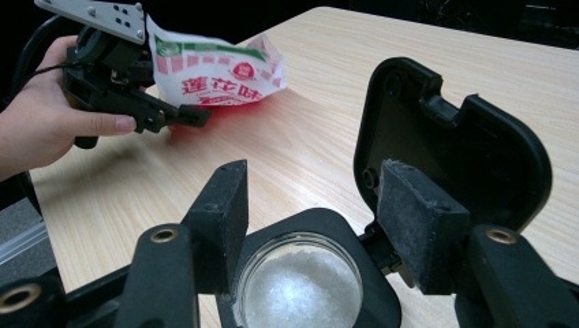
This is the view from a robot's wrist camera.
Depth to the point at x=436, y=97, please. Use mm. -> 97mm.
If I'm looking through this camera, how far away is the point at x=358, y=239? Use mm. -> 146mm.
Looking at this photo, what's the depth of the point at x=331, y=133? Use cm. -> 33.5cm.
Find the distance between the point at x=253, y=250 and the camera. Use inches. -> 5.9in.
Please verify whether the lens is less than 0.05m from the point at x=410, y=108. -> No.
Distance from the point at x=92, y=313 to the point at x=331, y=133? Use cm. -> 29.5cm.
